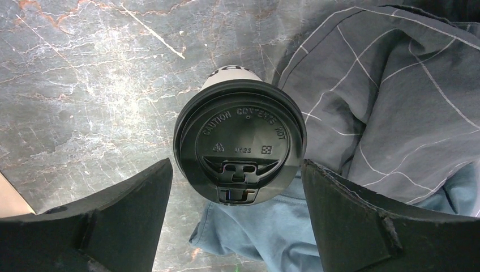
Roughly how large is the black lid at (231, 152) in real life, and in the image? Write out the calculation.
True span: about 8.8 cm
Endpoints: (204, 197), (273, 85)
Span in the image = sqrt((273 - 204)^2 + (197 - 85)^2) = 132 px
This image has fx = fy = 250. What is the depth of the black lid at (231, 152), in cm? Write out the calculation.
Depth = focal length * true span / span in the image = 250 * 8.8 / 132 = 16.7 cm
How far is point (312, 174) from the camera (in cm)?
12.8
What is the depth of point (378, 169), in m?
0.253
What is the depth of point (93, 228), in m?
0.069
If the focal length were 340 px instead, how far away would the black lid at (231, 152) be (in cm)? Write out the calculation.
Depth = focal length * true span / span in the image = 340 * 8.8 / 132 = 22.7 cm
